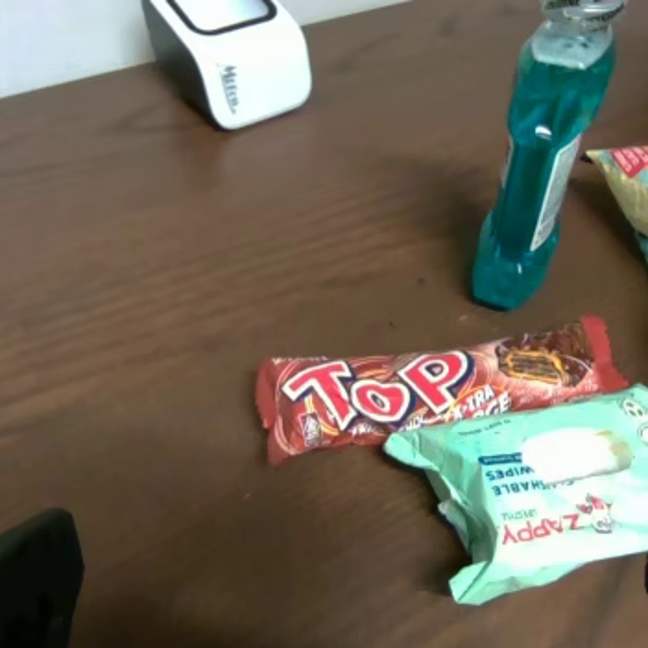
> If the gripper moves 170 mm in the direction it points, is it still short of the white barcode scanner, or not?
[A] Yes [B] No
[A]
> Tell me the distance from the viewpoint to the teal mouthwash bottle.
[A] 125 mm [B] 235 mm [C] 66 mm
[B]
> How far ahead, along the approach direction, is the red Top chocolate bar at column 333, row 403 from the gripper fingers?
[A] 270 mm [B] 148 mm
[B]
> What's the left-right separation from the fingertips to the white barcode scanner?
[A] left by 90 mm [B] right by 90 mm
[A]
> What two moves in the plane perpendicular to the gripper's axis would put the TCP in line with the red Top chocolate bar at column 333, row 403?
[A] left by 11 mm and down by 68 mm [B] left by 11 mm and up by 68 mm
[A]
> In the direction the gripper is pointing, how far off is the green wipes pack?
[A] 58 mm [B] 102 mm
[B]
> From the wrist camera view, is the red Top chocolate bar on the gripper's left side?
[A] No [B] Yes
[B]
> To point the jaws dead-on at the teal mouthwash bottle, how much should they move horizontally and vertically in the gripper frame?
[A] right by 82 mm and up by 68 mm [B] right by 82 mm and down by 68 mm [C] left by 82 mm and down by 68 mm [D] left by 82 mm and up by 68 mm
[A]
